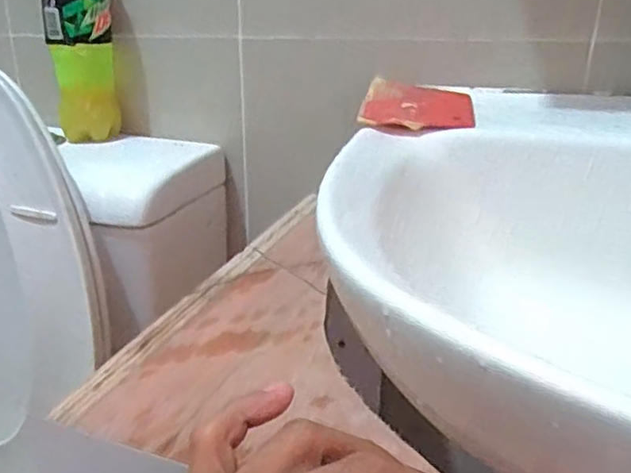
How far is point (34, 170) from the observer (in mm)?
469

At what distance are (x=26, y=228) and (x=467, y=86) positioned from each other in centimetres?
38.6

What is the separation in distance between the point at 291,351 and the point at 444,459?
0.11 m

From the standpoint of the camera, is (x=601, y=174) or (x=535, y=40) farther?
(x=535, y=40)

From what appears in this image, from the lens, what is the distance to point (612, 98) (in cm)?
48.1

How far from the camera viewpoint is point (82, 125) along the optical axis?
0.60 meters

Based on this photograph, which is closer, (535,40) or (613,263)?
(613,263)

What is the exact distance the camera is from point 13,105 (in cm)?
46.0

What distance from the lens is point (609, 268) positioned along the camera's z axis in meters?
0.43

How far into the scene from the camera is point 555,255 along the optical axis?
1.415 ft

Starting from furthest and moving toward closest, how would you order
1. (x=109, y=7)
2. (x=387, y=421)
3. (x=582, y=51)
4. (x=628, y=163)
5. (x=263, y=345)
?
(x=109, y=7) > (x=582, y=51) > (x=628, y=163) > (x=263, y=345) > (x=387, y=421)

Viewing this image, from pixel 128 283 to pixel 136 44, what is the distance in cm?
24.8

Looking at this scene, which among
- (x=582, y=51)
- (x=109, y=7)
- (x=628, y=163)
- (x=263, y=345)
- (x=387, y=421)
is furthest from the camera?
(x=109, y=7)

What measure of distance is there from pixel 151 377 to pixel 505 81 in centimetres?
37.2

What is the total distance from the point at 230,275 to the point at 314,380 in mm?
139

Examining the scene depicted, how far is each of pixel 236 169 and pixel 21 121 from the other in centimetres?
21.8

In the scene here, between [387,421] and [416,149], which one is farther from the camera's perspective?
[416,149]

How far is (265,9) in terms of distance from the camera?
55.0 centimetres

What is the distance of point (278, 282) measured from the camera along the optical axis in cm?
42.7

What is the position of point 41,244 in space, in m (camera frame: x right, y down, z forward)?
(-0.231, 0.006, 0.491)

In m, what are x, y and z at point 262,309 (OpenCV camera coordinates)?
(-0.036, 0.048, 0.391)

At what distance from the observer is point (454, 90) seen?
0.52m

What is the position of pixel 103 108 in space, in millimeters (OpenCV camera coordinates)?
(-216, -129, 602)
